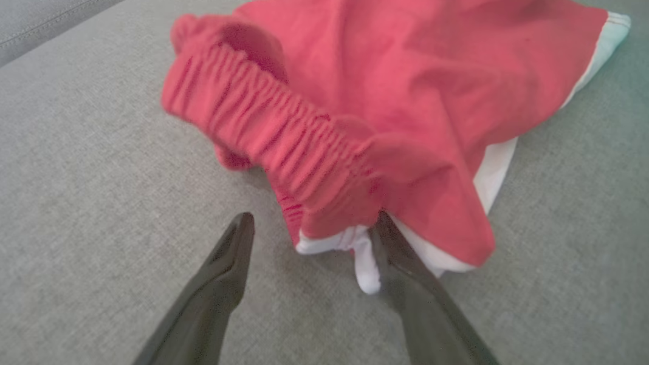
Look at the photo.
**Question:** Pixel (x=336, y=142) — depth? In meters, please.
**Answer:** roughly 0.070 meters

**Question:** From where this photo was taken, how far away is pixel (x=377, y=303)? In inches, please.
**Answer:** roughly 4.0 inches

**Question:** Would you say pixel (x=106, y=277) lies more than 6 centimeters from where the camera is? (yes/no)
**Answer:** yes

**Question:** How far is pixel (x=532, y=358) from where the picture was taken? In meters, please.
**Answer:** roughly 0.098 meters

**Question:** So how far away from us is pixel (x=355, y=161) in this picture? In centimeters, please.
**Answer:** roughly 7.4 centimeters

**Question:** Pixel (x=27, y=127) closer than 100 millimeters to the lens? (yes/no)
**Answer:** no

